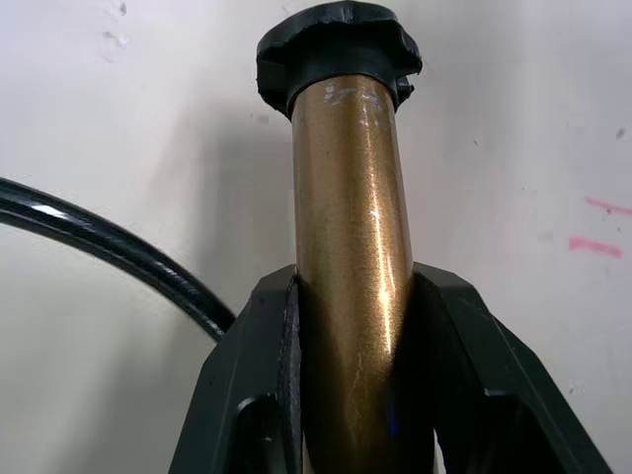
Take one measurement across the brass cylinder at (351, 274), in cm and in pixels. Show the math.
Physical size ≈ 2.3 cm
Endpoints: (299, 276), (411, 272)
Size in pixels = √((411 - 299)² + (276 - 272)²) = 112 px
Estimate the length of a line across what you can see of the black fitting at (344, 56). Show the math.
Physical size ≈ 3.9 cm
Endpoints: (256, 65), (417, 50)
Size in pixels = √((417 - 256)² + (65 - 50)²) = 162 px
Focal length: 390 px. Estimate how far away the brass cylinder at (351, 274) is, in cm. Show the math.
Distance = focal length · physical size / size in pixels = 390 · 2.3 / 112 = 8.0 cm
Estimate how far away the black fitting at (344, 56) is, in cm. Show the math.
Distance = focal length · physical size / size in pixels = 390 · 3.9 / 162 = 9.4 cm
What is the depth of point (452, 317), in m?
0.067
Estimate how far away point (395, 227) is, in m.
0.084
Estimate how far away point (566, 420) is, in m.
0.057
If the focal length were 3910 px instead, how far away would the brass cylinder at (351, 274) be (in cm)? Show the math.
Distance = focal length · physical size / size in pixels = 3910 · 2.3 / 112 = 80.3 cm
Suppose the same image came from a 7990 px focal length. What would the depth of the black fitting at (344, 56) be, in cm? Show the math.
Distance = focal length · physical size / size in pixels = 7990 · 3.9 / 162 = 192.4 cm
